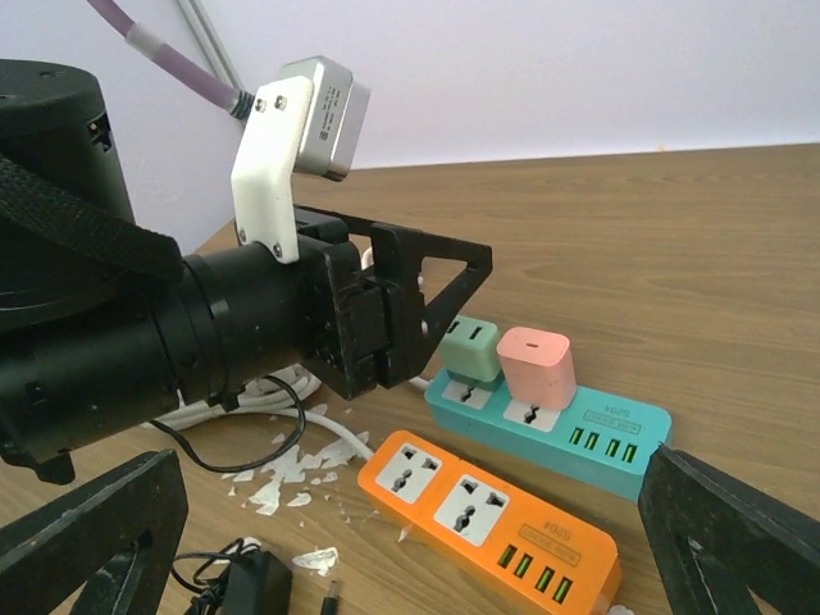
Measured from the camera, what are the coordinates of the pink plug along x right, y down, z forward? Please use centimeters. (7.4, 2.9, 29.9)
